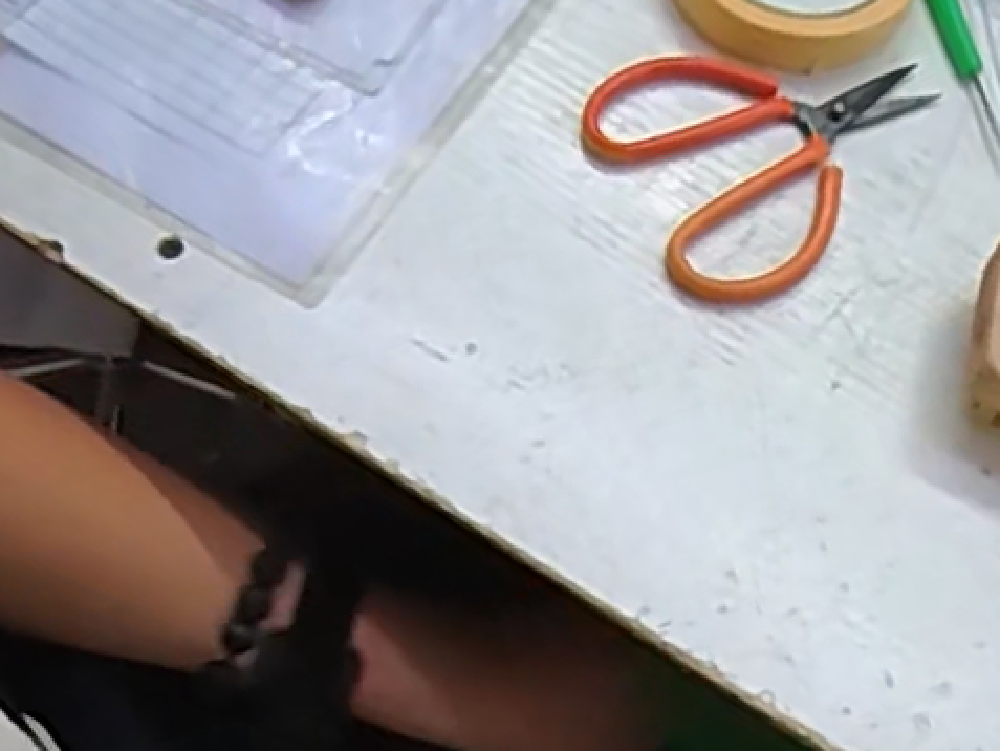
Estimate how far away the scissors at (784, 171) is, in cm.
43.5
